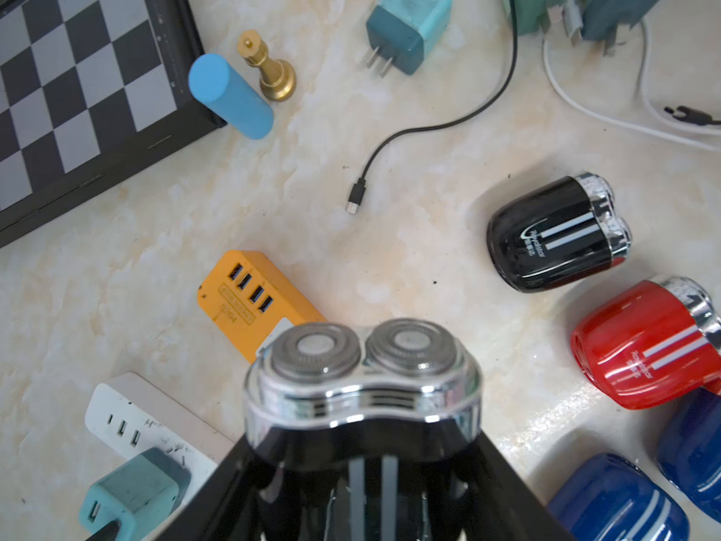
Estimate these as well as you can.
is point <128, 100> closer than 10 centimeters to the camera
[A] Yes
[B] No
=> [B] No
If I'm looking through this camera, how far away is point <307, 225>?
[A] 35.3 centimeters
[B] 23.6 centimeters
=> [B] 23.6 centimeters
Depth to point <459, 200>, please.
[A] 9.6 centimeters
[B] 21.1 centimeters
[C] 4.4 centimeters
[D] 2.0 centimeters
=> [B] 21.1 centimeters
